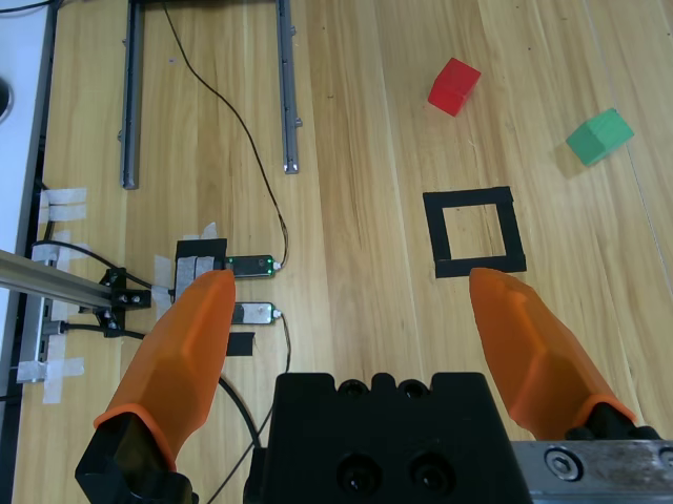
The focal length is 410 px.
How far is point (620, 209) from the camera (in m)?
0.473
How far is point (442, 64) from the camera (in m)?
0.522
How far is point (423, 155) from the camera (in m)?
0.490
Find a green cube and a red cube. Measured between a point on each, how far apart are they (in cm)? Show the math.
Green cube: pixel (602, 135), depth ≈ 45.2 cm
Red cube: pixel (456, 81), depth ≈ 46.9 cm
Difference across the image ≈ 17.0 cm
Depth difference = 46.9 − 45.2 = 1.7 cm
Distance = √(difference across the image² + depth difference²) = √(17.0² + 1.7²) = 17.1 cm
